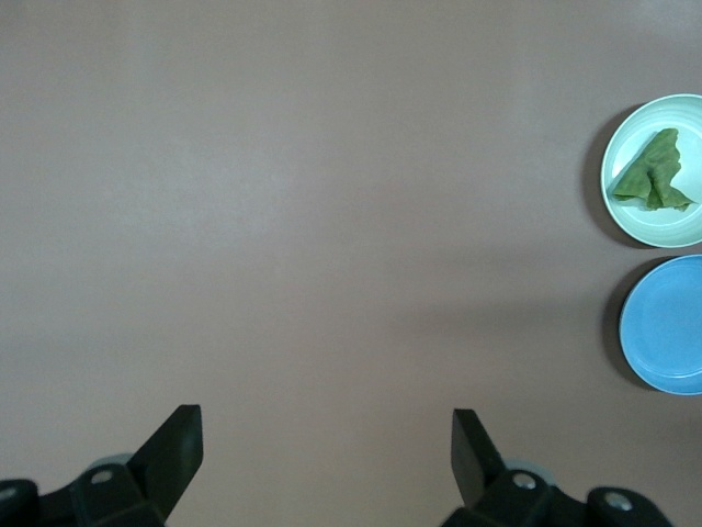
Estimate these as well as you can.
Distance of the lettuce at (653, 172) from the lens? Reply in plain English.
About 56.3 centimeters.
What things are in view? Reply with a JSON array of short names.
["mint green plate", "green leaf", "blue plate", "black gripper fingers", "grey-beige tabletop"]
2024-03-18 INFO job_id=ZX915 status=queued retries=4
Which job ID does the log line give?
ZX915
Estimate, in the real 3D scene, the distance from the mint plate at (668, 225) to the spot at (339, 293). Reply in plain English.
Close to 46.2 centimeters.
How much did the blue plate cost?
The photo can't tell me what the blue plate cost.
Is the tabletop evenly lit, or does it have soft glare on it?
It has soft glare in places.
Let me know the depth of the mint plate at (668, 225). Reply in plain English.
Around 57.8 centimeters.
